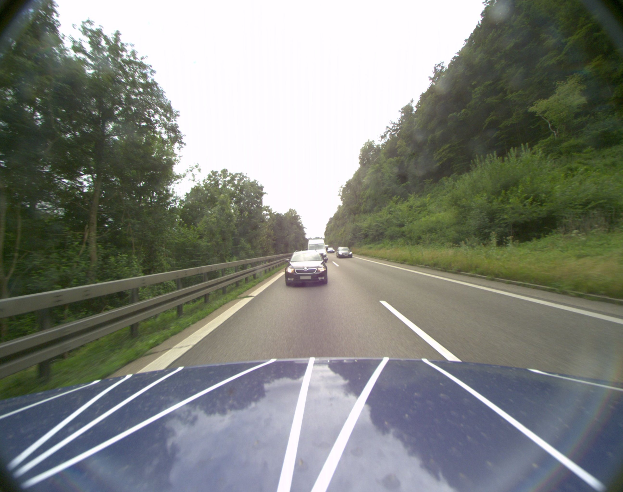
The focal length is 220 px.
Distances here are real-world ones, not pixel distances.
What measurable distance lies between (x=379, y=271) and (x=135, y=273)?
12608 millimetres

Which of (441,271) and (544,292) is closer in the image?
(544,292)

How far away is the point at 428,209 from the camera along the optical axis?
35824mm

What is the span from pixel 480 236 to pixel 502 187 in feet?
16.5

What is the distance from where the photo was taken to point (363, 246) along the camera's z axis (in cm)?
4130

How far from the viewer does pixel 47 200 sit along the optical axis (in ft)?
25.4

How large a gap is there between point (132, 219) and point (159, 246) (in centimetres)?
168

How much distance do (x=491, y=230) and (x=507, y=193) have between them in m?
4.12

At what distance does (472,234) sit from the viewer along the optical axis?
18070 mm

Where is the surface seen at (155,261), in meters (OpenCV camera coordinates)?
(-7.68, 0.66, 10.68)

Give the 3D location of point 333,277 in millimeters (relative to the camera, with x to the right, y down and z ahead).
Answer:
(1160, 1655, 12378)

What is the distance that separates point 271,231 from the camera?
3850 cm

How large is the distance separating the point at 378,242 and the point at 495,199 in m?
19.7

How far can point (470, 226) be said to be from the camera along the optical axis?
18.2 metres

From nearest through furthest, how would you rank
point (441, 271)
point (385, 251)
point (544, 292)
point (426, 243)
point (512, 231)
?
point (544, 292) → point (441, 271) → point (512, 231) → point (426, 243) → point (385, 251)

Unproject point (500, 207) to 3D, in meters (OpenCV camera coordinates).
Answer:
(13.64, -3.00, 15.92)

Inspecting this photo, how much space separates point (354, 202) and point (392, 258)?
56.8 meters

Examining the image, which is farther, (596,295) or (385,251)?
(385,251)

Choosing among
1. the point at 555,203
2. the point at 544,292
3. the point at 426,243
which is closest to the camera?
the point at 544,292

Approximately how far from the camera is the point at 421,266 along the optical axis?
47.5 feet

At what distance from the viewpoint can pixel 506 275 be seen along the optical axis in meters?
8.03

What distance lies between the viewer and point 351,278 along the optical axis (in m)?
11.7

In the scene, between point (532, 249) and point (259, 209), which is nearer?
point (532, 249)
